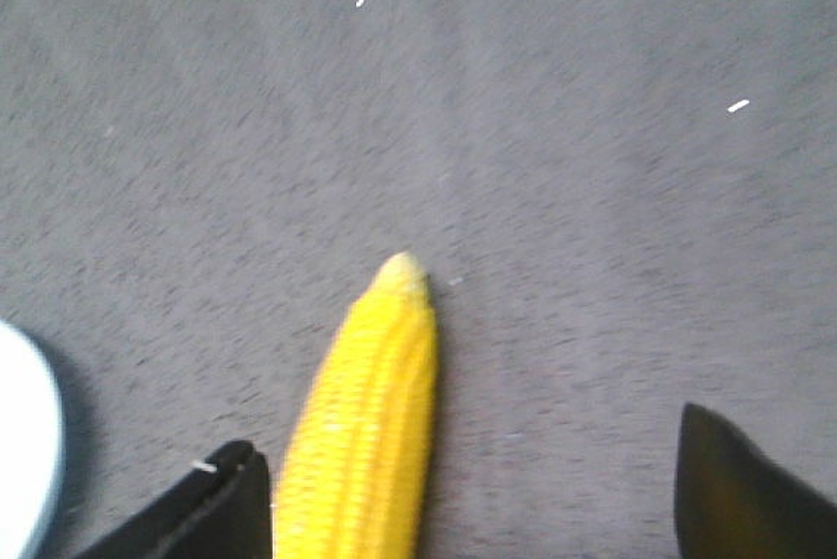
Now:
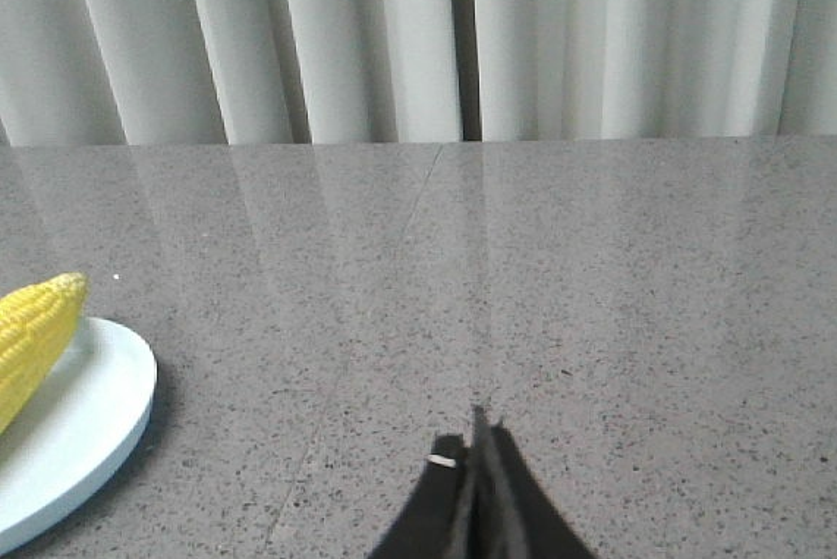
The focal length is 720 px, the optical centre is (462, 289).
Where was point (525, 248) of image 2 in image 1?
[520, 162]
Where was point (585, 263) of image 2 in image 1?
[597, 190]
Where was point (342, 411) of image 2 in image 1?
hidden
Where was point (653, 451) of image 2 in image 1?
hidden
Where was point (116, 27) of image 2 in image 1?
out of view
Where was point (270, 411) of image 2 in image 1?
hidden
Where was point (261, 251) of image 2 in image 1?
[184, 164]
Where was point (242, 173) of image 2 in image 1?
[148, 17]
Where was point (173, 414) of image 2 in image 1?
[94, 452]
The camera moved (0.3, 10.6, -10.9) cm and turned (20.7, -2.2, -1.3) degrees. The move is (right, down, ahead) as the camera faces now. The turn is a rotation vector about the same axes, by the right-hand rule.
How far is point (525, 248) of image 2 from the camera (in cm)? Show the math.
Match in image 1: (520, 162)
Lens distortion: small
Corrected for the turn = (520, 162) rotated by (-20.7, 2.2, 1.3) degrees = (548, 427)
Shift in y = 427 - 248 = 179 px
Pixels from centre = 427 - 289 = 138 px
Depth = (focal length * move down - pixels from centre * move ahead) / shift = (720 * 10.6 - 138 * (-10.9)) / 179 = (7632 - (-1504.2)) / 179 = 9136.2 / 179 = 51.0 cm
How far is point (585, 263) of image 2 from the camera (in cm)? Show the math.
Match in image 1: (597, 190)
Lens distortion: small
Corrected for the turn = (597, 190) rotated by (-20.7, 2.2, 1.3) degrees = (628, 457)
Shift in y = 457 - 263 = 194 px
Pixels from centre = 457 - 289 = 168 px
Depth = (focal length * move down - pixels from centre * move ahead) / shift = (720 * 10.6 - 168 * (-10.9)) / 194 = (7632 - (-1831.2)) / 194 = 9463.2 / 194 = 48.8 cm
